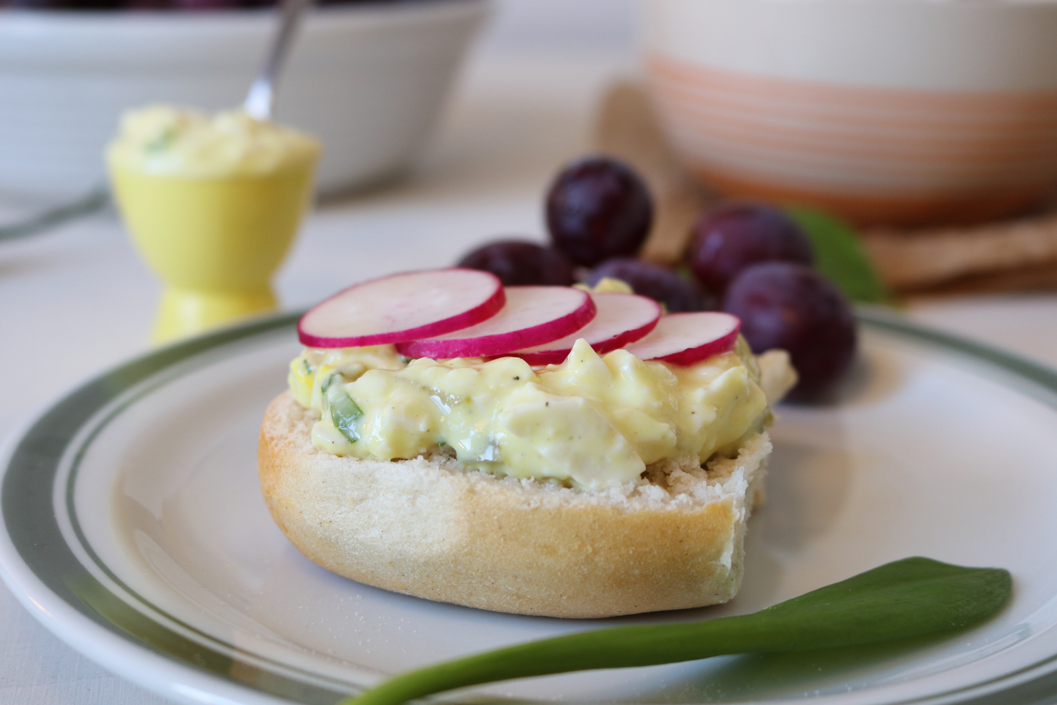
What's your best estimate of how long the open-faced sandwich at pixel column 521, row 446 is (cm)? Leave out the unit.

8.4

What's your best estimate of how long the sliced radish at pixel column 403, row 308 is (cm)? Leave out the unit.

3.8

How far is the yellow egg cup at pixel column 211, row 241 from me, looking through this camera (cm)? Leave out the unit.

35.4

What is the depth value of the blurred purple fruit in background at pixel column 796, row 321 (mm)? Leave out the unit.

338

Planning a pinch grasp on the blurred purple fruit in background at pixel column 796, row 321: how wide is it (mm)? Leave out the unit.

33

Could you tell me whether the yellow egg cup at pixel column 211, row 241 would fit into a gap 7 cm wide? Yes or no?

Yes.

